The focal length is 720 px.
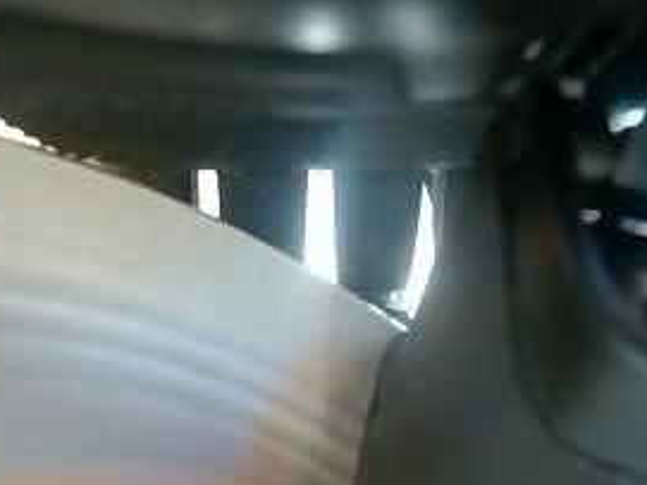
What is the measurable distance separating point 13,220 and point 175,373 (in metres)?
0.027

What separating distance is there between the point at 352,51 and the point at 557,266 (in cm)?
2.4

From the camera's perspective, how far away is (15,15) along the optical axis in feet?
0.197

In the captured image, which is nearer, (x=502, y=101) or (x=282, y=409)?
(x=502, y=101)

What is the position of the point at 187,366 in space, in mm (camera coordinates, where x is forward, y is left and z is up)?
(81, 15, -14)

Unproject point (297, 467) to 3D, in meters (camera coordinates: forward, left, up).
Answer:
(0.084, 0.003, -0.027)

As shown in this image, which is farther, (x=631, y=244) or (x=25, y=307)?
(x=25, y=307)

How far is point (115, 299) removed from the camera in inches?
2.82

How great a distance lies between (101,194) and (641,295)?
0.043 meters

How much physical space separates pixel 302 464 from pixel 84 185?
1.62 inches

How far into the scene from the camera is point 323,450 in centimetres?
8.2

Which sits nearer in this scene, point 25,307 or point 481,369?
point 481,369

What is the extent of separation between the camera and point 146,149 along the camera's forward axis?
6.7 cm

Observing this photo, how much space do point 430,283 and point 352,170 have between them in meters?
0.016

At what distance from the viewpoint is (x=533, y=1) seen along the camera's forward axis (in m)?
0.050

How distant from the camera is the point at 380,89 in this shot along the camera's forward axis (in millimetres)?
64

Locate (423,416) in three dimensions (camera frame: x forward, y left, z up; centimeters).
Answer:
(6.3, -0.9, -1.6)

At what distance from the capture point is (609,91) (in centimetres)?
4.6

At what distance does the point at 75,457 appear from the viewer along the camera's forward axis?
9.9 centimetres

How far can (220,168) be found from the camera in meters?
0.072
